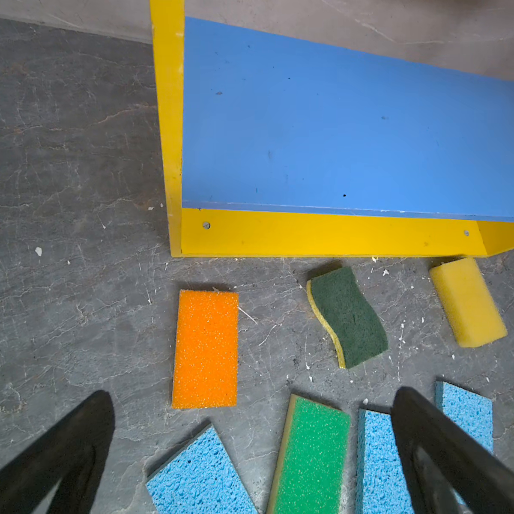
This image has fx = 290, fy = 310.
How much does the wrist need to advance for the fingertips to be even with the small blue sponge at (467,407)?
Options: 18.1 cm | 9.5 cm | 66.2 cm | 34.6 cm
18.1 cm

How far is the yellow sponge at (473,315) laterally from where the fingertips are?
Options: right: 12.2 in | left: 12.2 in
right: 12.2 in

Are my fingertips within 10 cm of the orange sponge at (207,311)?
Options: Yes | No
No

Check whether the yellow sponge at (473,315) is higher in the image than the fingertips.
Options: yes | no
yes

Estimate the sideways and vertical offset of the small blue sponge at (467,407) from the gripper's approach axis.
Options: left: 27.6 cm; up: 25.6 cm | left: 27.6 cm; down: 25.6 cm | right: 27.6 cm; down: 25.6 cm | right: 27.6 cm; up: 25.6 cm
right: 27.6 cm; down: 25.6 cm

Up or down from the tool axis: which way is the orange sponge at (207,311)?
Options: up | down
down

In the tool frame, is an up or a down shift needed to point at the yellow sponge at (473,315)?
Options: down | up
down

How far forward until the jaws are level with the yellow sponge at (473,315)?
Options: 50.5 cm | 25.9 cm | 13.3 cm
25.9 cm

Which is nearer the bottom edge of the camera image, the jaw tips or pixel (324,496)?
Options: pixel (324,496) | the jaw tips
pixel (324,496)

